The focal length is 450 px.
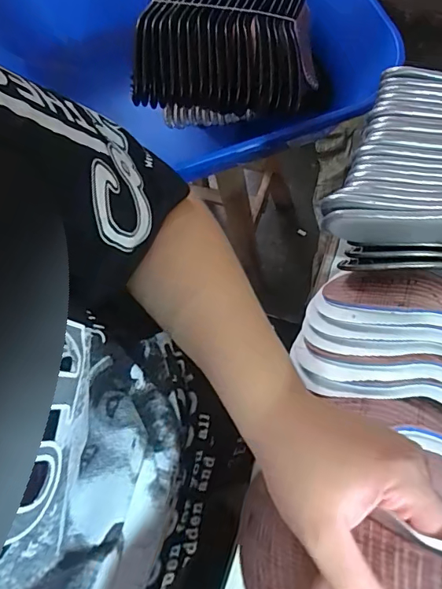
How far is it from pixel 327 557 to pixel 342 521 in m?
0.017

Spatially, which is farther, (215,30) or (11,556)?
(215,30)

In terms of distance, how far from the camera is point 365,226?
378 mm

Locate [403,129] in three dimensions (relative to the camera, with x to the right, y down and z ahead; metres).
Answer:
(0.162, -0.147, 0.365)

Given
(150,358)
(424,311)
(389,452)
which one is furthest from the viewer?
(150,358)

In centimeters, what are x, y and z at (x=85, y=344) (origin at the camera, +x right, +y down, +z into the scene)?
(-7.2, 2.4, 27.2)

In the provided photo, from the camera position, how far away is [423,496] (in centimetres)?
22.8

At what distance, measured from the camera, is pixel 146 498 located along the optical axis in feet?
1.156

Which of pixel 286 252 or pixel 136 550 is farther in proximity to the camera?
pixel 286 252

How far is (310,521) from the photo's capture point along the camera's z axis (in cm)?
24.8

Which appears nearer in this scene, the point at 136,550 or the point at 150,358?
the point at 136,550

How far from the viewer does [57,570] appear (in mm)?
296

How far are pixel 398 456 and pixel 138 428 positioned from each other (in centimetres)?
18.0

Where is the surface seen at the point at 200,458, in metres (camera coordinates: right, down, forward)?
(-0.014, 0.147, 0.460)

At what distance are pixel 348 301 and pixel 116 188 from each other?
23.5cm

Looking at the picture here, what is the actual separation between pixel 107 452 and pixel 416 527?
0.198m

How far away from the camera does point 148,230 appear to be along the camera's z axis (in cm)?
35.5

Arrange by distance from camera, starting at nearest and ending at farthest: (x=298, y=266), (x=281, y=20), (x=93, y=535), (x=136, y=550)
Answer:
(x=93, y=535) → (x=136, y=550) → (x=281, y=20) → (x=298, y=266)

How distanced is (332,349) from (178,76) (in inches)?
13.90

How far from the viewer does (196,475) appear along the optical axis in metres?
0.459

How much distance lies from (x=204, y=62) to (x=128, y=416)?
391 millimetres

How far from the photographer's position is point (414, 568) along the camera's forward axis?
0.229 meters

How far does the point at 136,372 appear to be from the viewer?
382mm
